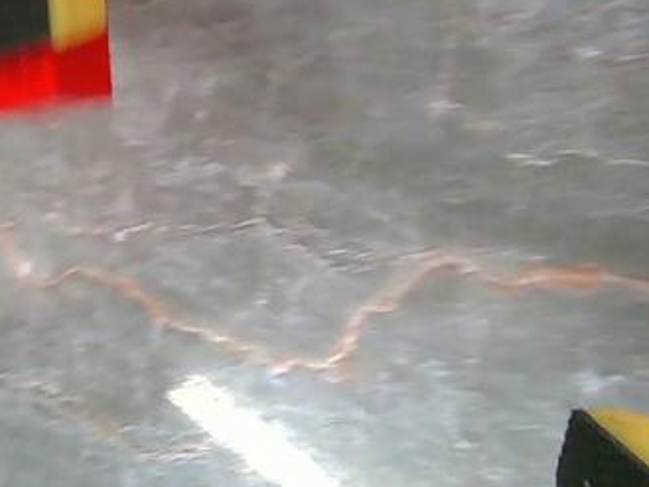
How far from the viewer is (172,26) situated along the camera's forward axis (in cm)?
24.2

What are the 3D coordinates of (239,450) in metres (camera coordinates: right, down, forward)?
(-0.025, 0.059, 0.228)

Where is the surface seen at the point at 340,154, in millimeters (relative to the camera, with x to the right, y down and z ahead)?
(4, -26, 221)

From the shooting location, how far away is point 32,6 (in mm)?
142

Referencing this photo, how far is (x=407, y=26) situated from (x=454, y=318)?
0.266 ft

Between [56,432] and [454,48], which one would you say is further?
[56,432]

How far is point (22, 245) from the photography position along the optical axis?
25.8 cm

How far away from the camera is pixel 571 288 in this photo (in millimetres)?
200

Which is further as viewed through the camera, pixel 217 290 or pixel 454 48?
pixel 217 290

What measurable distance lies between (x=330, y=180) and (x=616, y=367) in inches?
3.41

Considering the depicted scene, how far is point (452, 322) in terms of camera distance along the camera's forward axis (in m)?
0.21

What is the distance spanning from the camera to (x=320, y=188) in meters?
0.22

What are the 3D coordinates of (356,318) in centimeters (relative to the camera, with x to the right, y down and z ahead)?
(0.8, 2.0, 21.8)

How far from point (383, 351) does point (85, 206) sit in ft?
0.36

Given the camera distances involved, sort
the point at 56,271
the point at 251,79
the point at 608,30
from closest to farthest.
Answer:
the point at 608,30 < the point at 251,79 < the point at 56,271

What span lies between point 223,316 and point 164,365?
25 millimetres

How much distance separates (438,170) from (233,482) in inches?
4.18

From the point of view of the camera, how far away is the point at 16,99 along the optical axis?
176 millimetres

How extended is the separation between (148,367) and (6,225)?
0.07 m

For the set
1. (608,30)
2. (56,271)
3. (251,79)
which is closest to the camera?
(608,30)

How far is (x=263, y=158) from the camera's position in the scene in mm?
229

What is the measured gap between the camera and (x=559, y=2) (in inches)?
7.98

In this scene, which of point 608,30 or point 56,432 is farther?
point 56,432
